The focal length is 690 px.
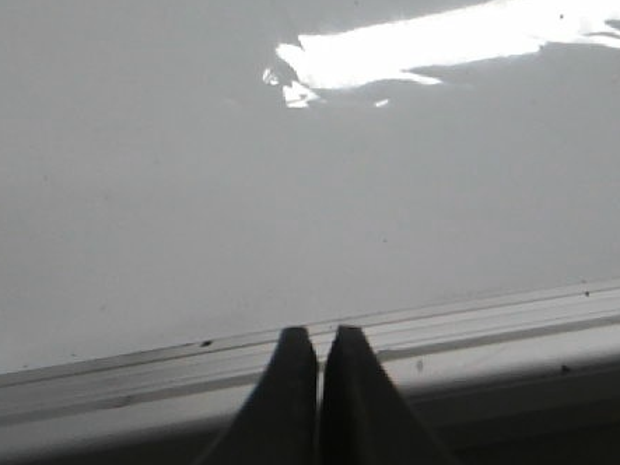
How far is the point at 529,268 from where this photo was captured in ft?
0.528

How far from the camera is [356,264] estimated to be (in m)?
0.158

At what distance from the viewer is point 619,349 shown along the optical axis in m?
0.152

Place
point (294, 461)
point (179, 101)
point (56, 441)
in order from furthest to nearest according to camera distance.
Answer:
point (179, 101), point (56, 441), point (294, 461)

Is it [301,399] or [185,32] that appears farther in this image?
[185,32]

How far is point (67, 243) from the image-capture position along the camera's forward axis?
15.4cm

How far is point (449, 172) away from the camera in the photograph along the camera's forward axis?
0.164m

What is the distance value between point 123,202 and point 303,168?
0.136ft

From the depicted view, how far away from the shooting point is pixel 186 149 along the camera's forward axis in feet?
0.524

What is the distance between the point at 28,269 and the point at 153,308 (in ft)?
0.092

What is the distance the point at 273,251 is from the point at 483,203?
5.1 centimetres

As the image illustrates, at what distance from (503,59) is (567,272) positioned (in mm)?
55

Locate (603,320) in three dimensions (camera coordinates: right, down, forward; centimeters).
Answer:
(6.5, 1.9, 15.5)

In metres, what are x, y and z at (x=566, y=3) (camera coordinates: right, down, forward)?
(0.067, -0.060, 0.177)

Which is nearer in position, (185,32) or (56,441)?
(56,441)

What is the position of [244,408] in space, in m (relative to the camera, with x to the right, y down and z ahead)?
(-0.008, 0.022, 0.088)

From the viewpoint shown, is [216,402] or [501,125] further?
[501,125]

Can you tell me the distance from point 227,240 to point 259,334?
0.022m

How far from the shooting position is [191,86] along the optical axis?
163 millimetres

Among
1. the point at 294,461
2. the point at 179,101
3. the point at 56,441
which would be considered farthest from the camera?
the point at 179,101

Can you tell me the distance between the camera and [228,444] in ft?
0.260

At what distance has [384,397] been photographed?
0.296 ft

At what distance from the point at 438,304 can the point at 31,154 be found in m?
0.098
